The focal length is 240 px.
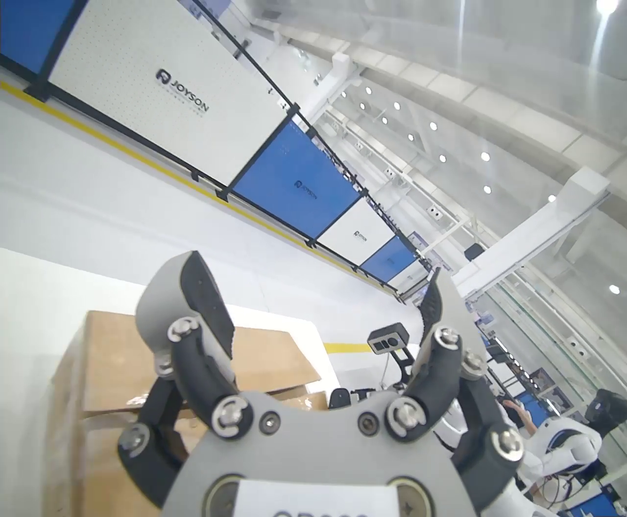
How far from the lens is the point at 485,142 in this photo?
4.811 metres

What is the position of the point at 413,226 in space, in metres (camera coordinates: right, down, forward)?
(2.469, -0.848, 6.155)

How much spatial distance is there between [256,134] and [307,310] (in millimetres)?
1773

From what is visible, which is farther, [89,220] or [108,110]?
[108,110]

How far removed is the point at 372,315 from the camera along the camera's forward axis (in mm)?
3579

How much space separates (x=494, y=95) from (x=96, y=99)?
19.839 feet

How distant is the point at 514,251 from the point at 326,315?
4487 millimetres

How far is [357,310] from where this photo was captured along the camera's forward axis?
3331 millimetres

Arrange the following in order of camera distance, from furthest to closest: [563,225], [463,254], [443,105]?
[463,254] → [443,105] → [563,225]

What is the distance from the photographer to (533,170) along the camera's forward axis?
442.1cm

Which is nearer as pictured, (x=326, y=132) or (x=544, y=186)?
(x=544, y=186)

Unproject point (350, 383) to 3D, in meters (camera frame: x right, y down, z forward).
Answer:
(0.279, 1.104, 2.049)

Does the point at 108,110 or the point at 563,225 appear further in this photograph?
the point at 563,225

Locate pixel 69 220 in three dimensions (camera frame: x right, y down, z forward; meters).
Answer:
(-1.265, -0.194, 1.104)

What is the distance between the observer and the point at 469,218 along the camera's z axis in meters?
5.804

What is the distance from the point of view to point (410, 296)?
5.790m

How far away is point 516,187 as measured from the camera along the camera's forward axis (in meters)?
4.923

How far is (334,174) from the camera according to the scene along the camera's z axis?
113.03 inches

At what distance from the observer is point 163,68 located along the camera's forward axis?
1.602 m

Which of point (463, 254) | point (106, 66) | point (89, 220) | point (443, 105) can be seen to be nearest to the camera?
point (89, 220)

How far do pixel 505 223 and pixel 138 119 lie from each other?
6792 millimetres

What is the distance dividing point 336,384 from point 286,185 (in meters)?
2.398

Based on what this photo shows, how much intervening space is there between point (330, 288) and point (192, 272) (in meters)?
3.088
